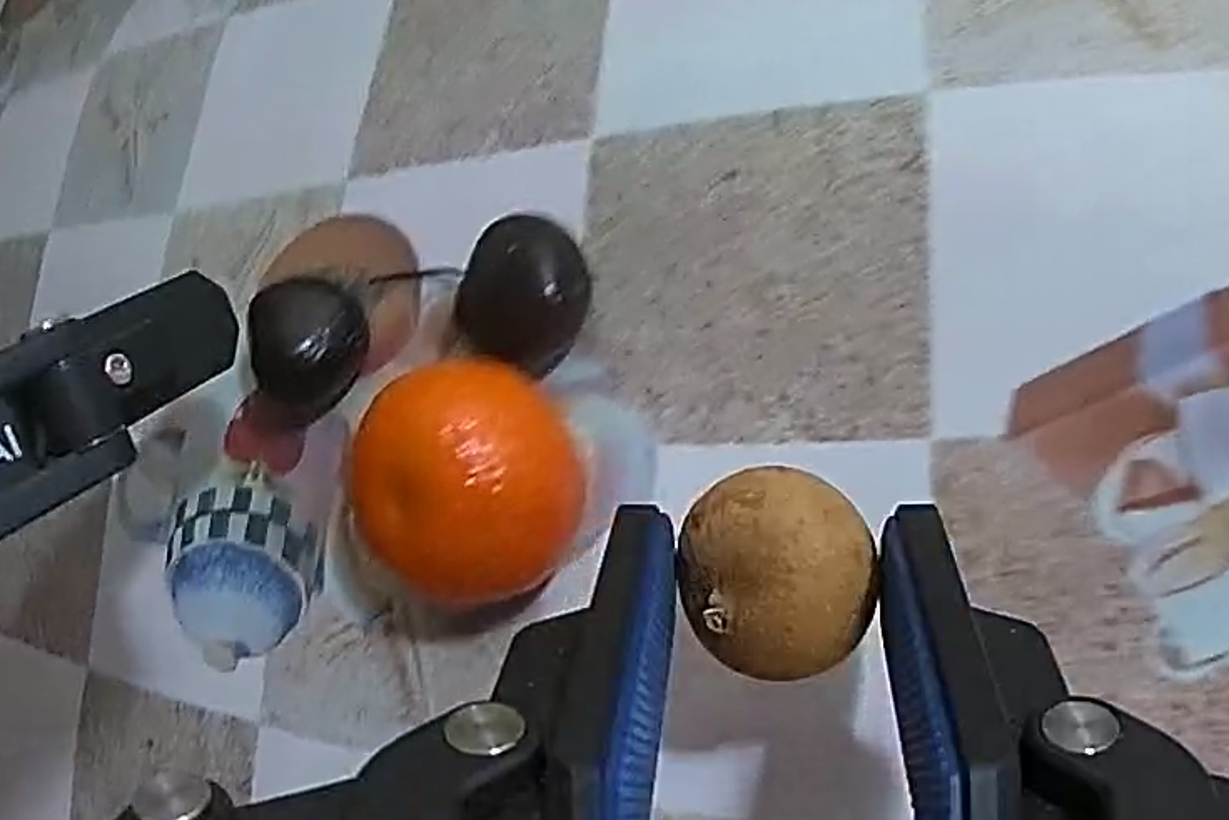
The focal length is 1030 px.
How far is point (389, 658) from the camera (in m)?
0.173
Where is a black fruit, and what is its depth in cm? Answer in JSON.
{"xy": [523, 296], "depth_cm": 17.2}
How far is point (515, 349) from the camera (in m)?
0.176
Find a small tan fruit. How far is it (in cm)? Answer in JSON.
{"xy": [773, 545], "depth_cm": 11.7}
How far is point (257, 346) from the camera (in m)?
0.189
